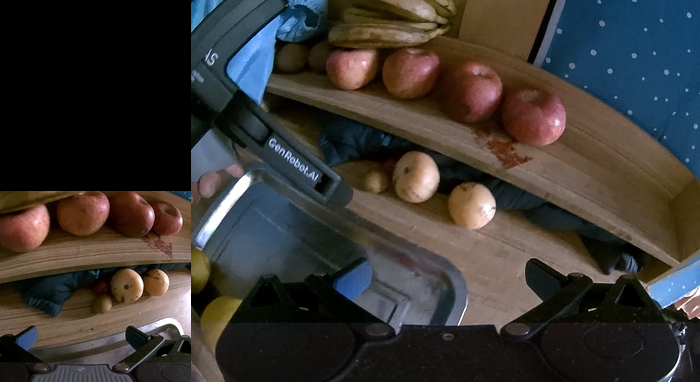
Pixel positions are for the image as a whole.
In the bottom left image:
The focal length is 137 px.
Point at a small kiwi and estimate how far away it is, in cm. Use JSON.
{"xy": [101, 304], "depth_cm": 18.7}
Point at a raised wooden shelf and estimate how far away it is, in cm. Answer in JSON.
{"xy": [80, 252], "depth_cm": 15.9}
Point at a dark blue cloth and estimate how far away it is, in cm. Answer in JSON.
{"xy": [47, 291], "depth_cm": 17.4}
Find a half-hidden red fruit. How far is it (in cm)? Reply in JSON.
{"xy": [101, 286], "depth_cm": 19.7}
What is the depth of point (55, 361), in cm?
16.1
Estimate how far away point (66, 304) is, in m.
0.201
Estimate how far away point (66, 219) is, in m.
0.137
